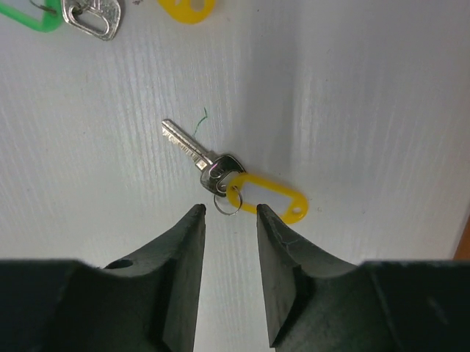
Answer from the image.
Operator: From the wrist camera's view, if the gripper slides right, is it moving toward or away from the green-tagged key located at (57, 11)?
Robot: away from
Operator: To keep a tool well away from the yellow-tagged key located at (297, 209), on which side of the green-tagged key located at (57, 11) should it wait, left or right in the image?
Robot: left
